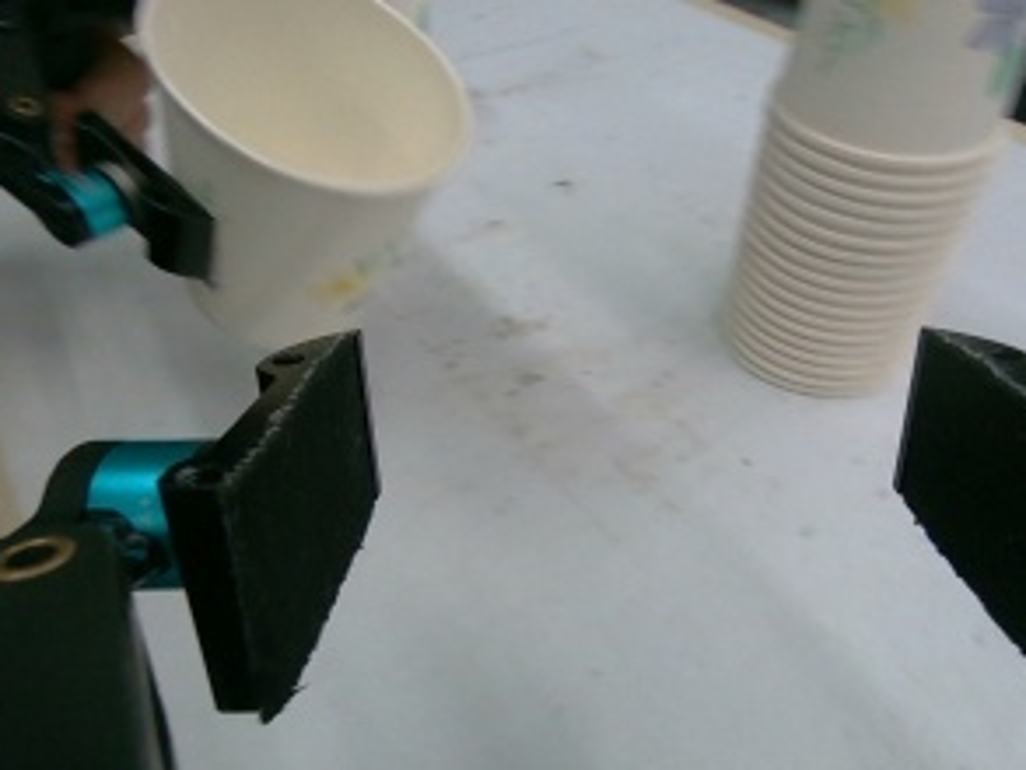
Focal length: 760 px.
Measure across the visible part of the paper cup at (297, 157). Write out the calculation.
Physical size ≈ 7.5 cm
Endpoints: (181, 181), (466, 123)
Apparent size = √((466 − 181)² + (181 − 123)²) = 291 px
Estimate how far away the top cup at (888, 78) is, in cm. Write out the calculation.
Physical size ≈ 6.4 cm
Endpoints: (782, 78), (1020, 78)
Apparent size = 1020 − 782 = 238 px
Depth = focal length × physical size / apparent size = 760 × 6.4 / 238 = 20.4 cm
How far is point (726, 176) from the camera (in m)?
0.394
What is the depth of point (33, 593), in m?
0.062
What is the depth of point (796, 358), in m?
0.269
